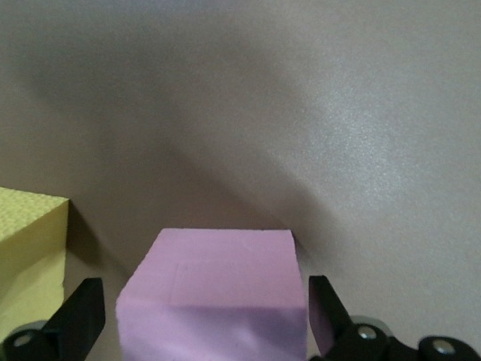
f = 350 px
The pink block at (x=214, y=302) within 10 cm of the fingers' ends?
yes
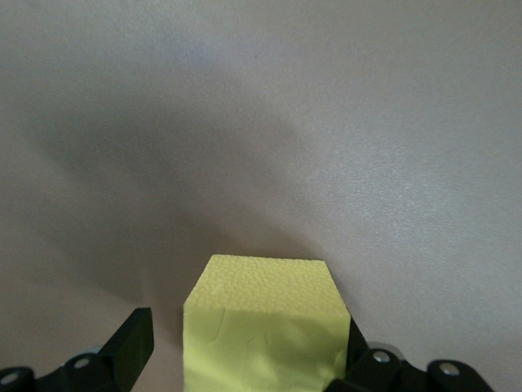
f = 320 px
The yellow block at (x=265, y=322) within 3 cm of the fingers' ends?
no
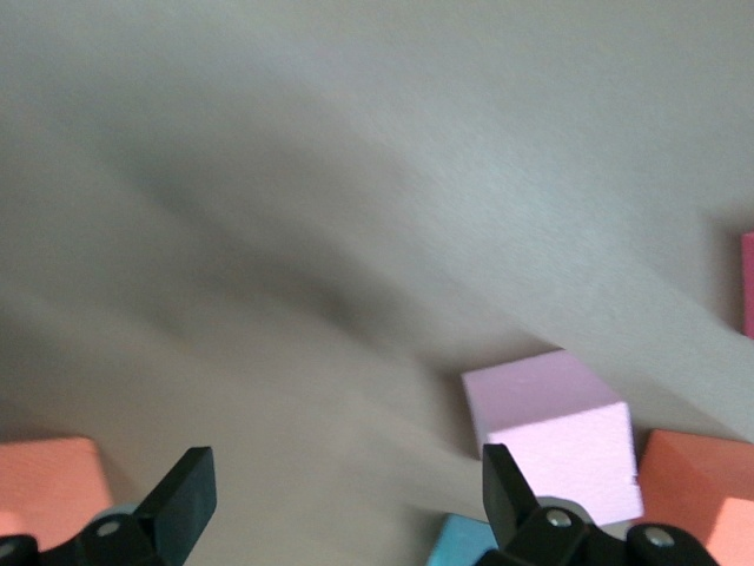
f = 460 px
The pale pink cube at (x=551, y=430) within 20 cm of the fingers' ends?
yes
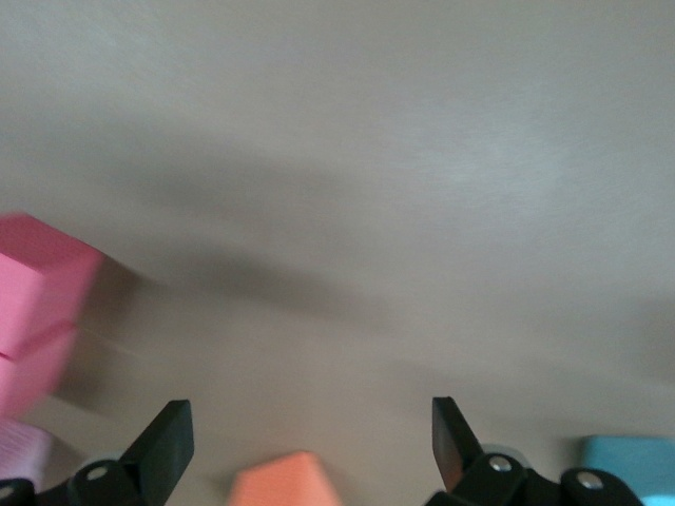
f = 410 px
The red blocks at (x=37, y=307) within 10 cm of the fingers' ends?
no
